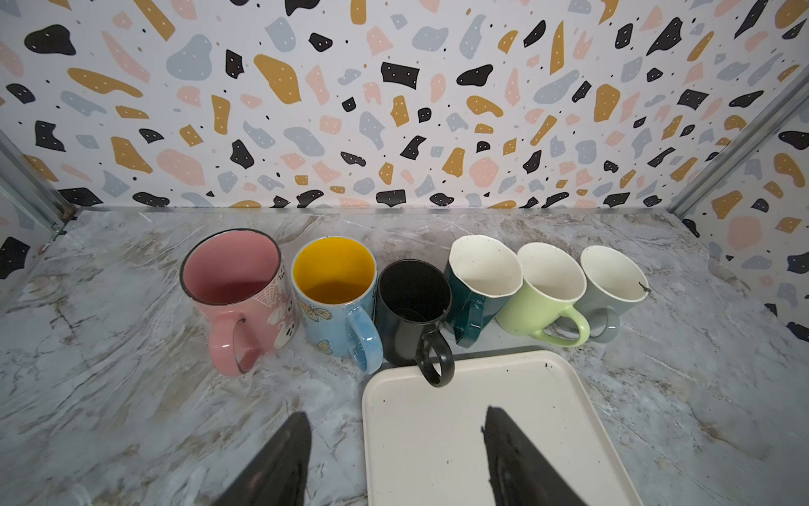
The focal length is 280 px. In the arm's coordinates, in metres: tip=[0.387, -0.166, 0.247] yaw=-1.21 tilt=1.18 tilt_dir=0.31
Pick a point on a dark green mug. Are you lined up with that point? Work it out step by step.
Dark green mug: at (484, 269)
Spot straight below the gripper: (367, 496)
Offset right in the image ≈ 0.128 m
Offset up in the image ≈ 0.203 m
Image right, in the arm's axes = (cos(yaw), sin(yaw)) = (cos(-1.21), sin(-1.21)) = (0.353, -0.936)
Image up, in the arm's axes = (-sin(yaw), cos(yaw)) = (0.936, 0.353)
Move = offset right × image right + offset up × image up = 0.128 × (0.353, -0.936) + 0.203 × (0.936, 0.353) = (0.235, -0.048) m
New position = tip + move = (0.387, -0.166) + (0.235, -0.048) = (0.622, -0.214) m
Distance to move = √(0.235² + (-0.048)²) = 0.240 m
Lined up (within 0.02 m)? 0.240 ≥ 0.02, so no
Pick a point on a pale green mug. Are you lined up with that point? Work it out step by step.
Pale green mug: at (554, 281)
Spot straight below the gripper: (367, 496)
Offset right in the image ≈ 0.225 m
Offset up in the image ≈ 0.202 m
Image right, in the arm's axes = (cos(yaw), sin(yaw)) = (cos(-1.21), sin(-1.21)) = (0.353, -0.936)
Image up, in the arm's axes = (-sin(yaw), cos(yaw)) = (0.936, 0.353)
Move = offset right × image right + offset up × image up = 0.225 × (0.353, -0.936) + 0.202 × (0.936, 0.353) = (0.268, -0.139) m
New position = tip + move = (0.387, -0.166) + (0.268, -0.139) = (0.655, -0.305) m
Distance to move = √(0.268² + (-0.139)²) = 0.302 m
Lined up (within 0.02 m)? 0.302 ≥ 0.02, so no
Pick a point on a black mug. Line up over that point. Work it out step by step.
Black mug: at (414, 296)
Spot straight below the gripper: (367, 496)
Offset right in the image ≈ 0.045 m
Offset up in the image ≈ 0.185 m
Image right, in the arm's axes = (cos(yaw), sin(yaw)) = (cos(-1.21), sin(-1.21)) = (0.353, -0.936)
Image up, in the arm's axes = (-sin(yaw), cos(yaw)) = (0.936, 0.353)
Move = offset right × image right + offset up × image up = 0.045 × (0.353, -0.936) + 0.185 × (0.936, 0.353) = (0.189, 0.023) m
New position = tip + move = (0.387, -0.166) + (0.189, 0.023) = (0.576, -0.143) m
Distance to move = √(0.189² + 0.023²) = 0.190 m
Lined up before the move (within 0.02 m)? 0.190 ≥ 0.02, so no
